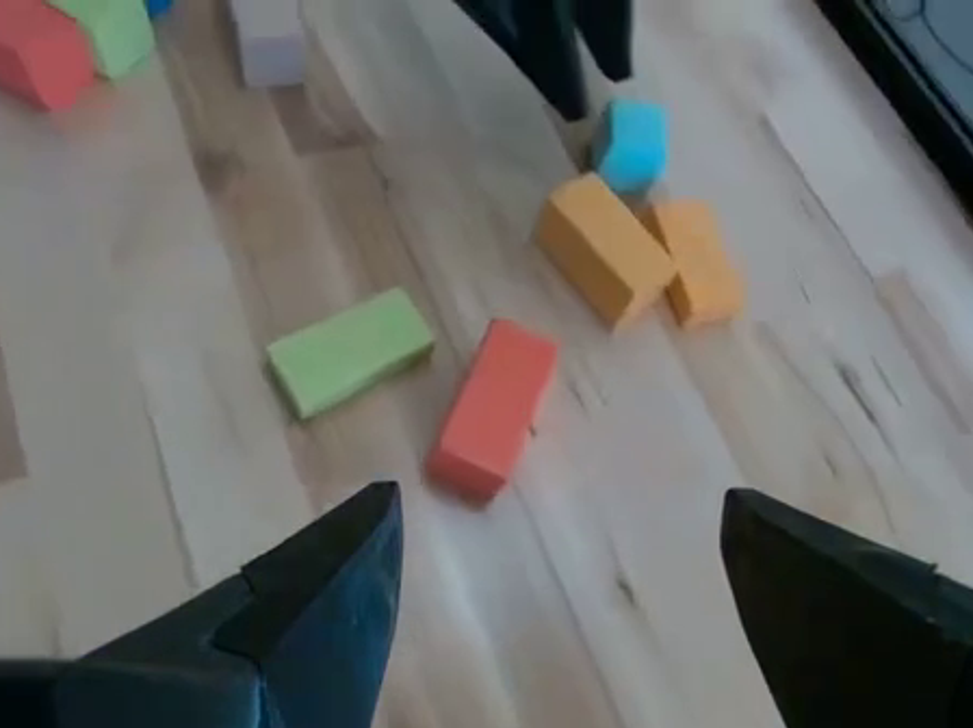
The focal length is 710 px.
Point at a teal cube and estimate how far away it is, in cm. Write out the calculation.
Location: (633, 128)
Endpoints: (630, 100), (630, 193)
Span in the image = 193 - 100 = 93 px
Actual span ≈ 4.4 cm
Depth = focal length × actual span / span in the image = 710 × 4.4 / 93 = 33.6 cm
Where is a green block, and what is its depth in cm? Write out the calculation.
Location: (354, 347)
Endpoints: (282, 384), (419, 316)
Span in the image = √((419 - 282)² + (384 - 316)²) = 153 px
Actual span ≈ 6.1 cm
Depth = focal length × actual span / span in the image = 710 × 6.1 / 153 = 28.3 cm
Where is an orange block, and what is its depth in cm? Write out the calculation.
Location: (479, 445)
Endpoints: (458, 491), (532, 331)
Span in the image = √((532 - 458)² + (491 - 331)²) = 176 px
Actual span ≈ 6.8 cm
Depth = focal length × actual span / span in the image = 710 × 6.8 / 176 = 27.4 cm
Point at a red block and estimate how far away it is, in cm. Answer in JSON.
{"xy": [11, 40], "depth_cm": 28.0}
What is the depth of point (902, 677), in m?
0.066
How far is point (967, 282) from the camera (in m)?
0.385
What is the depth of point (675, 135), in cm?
38.2
